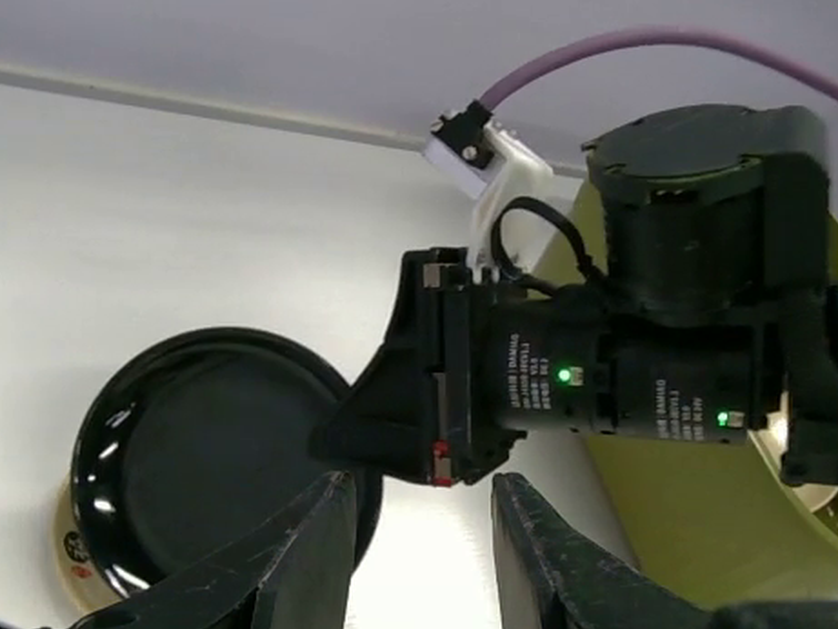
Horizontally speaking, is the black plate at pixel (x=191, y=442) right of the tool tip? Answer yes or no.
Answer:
No
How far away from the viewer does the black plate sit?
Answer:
It's roughly 34.1 cm from the lens.
